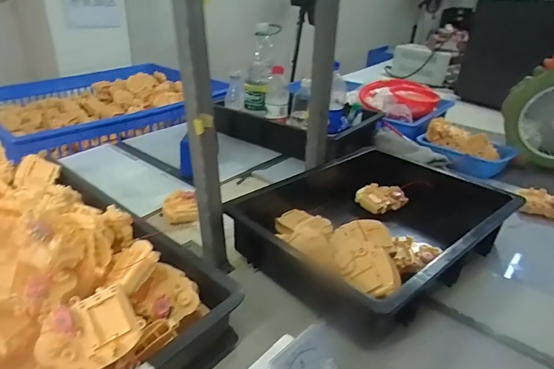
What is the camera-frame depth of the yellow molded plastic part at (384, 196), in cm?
80.4
